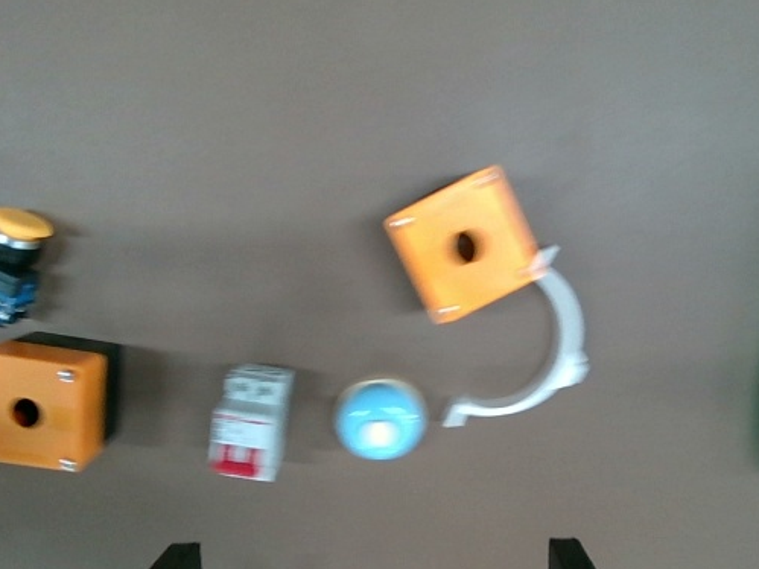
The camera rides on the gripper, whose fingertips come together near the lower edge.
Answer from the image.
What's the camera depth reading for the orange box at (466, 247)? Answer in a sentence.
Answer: In this image, the depth of the orange box at (466, 247) is roughly 38.5 centimetres.
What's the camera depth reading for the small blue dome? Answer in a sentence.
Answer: In this image, the depth of the small blue dome is roughly 42.6 centimetres.
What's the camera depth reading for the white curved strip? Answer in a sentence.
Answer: In this image, the depth of the white curved strip is roughly 44.6 centimetres.
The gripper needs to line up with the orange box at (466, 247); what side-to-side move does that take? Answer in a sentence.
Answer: Laterally, the orange box at (466, 247) lies away from the gripper tips by 4.7 centimetres to the right.
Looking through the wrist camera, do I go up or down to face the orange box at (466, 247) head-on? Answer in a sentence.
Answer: For the fingers to point right at the orange box at (466, 247), the wrist-cam view says move up.
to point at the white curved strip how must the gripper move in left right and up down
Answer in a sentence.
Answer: For a straight-on approach to the white curved strip, shift the end effector 13.0 centimetres to the right and 0.5 centimetres up.
